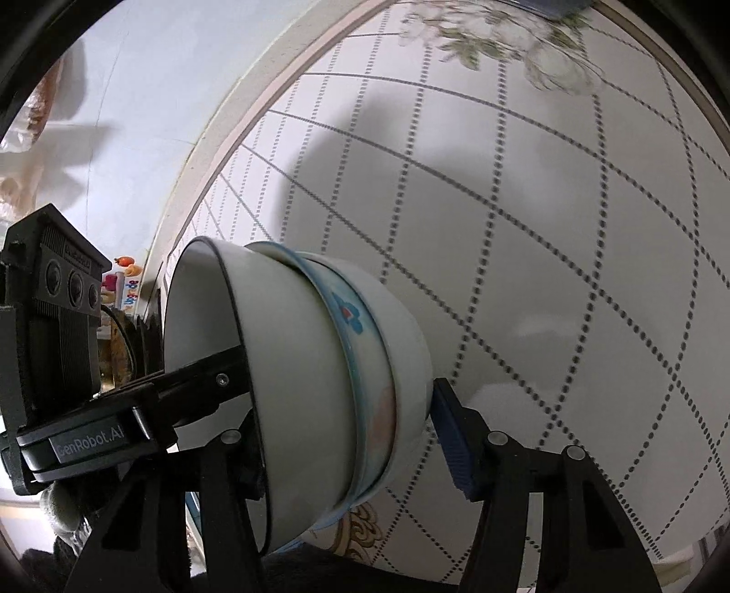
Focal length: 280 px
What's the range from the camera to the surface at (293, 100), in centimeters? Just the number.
22.3
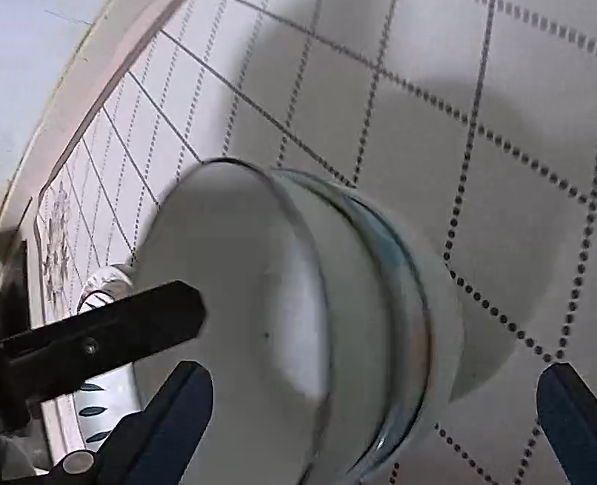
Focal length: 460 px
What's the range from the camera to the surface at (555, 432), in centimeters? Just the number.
8.6
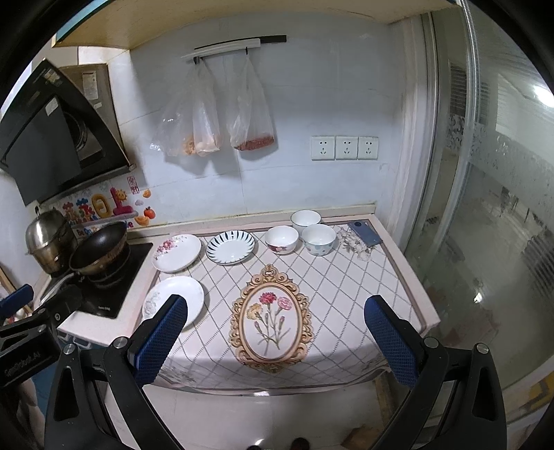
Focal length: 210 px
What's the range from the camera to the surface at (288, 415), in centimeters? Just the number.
82.9
